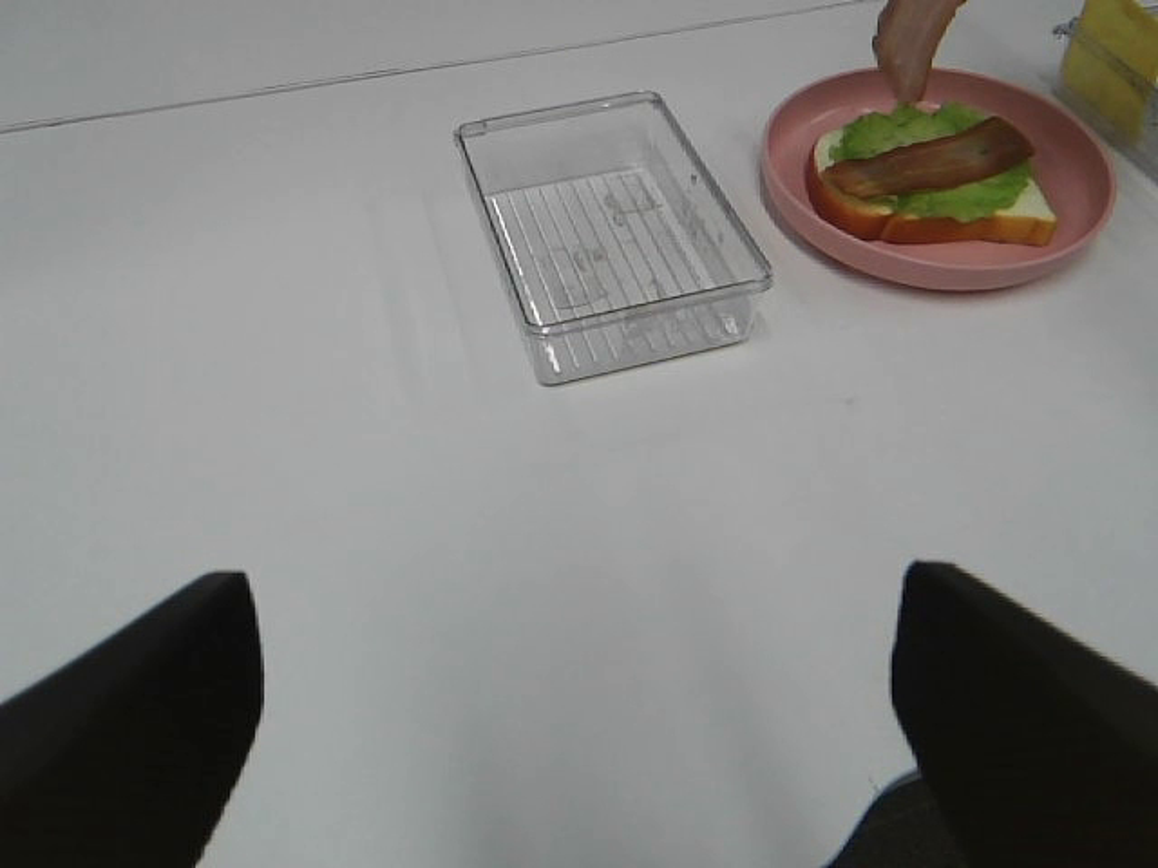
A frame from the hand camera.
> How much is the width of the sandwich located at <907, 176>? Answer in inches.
5.2 inches
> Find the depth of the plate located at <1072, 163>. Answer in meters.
0.563 meters
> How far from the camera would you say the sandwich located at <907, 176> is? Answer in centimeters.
53.5 centimeters
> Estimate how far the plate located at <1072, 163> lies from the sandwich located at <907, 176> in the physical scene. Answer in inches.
4.6 inches
